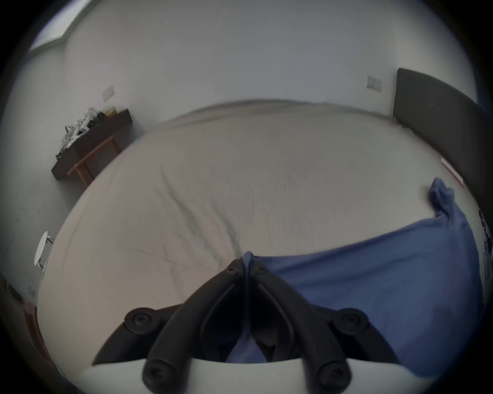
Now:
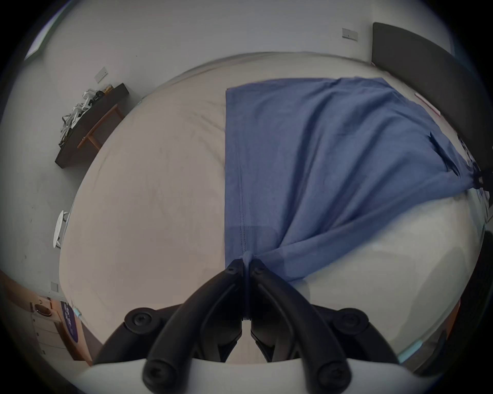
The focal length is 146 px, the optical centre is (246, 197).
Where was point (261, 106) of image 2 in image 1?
hidden
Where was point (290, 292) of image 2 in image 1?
on the gripper
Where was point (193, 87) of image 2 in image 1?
[185, 152]
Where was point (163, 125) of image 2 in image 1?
[125, 235]
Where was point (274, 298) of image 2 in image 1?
on the gripper
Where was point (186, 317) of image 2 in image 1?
on the gripper
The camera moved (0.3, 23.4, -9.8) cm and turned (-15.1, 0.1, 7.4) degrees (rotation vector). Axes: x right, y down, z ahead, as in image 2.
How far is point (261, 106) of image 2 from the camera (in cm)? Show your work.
Same point in image 1: hidden, so can't triangulate
Estimated depth ≈ 24.2 cm
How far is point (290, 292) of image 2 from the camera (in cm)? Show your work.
Same point in image 1: it moves with the camera, so can't triangulate
Estimated depth ≈ 6.4 cm
